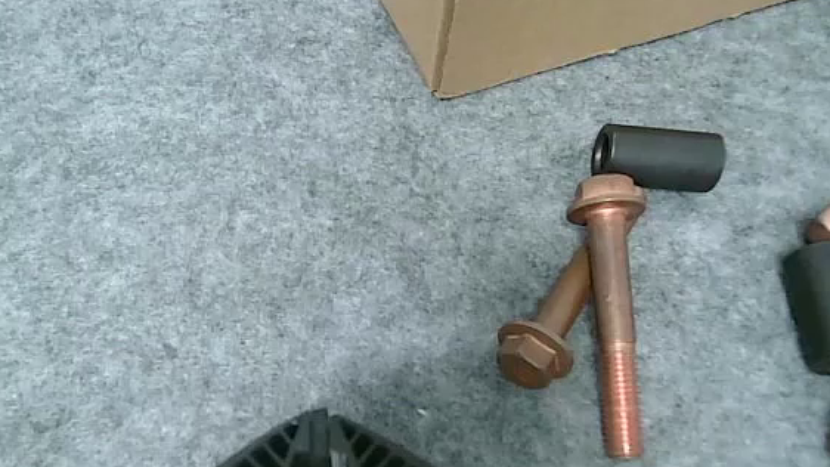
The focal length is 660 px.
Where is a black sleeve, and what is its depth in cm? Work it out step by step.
Position in the image: (659, 158)
Endpoints: (656, 190), (661, 129)
Span in pixels = sqrt((661 - 656)^2 + (190 - 129)^2) = 61 px
Physical span ≈ 1.8 cm
Distance = focal length * physical span / span in pixels = 660 * 1.8 / 61 = 19.5 cm
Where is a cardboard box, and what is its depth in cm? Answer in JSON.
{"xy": [564, 19], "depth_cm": 19.8}
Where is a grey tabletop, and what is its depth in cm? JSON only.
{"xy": [121, 226], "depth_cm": 19.6}
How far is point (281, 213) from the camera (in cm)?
20.0
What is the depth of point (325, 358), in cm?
18.2
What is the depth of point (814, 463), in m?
0.18
